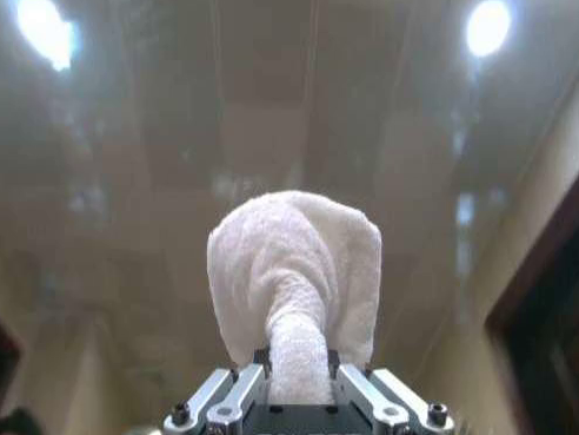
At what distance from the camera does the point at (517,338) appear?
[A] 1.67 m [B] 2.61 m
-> A
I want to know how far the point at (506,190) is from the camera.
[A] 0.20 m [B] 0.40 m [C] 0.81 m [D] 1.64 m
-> D
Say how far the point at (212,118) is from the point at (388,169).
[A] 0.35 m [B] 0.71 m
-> B
